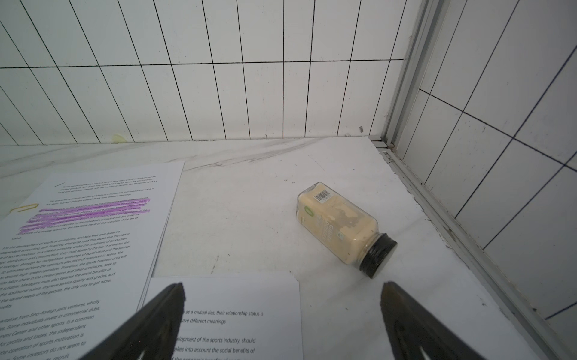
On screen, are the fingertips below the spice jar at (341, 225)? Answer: Yes.
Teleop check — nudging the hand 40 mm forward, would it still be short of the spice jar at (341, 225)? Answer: Yes.
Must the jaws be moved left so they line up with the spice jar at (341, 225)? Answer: No.
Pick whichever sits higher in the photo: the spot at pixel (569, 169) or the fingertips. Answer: The spot at pixel (569, 169).
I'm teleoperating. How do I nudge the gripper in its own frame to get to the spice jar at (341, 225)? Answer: Right: 59 mm; down: 39 mm; forward: 98 mm.
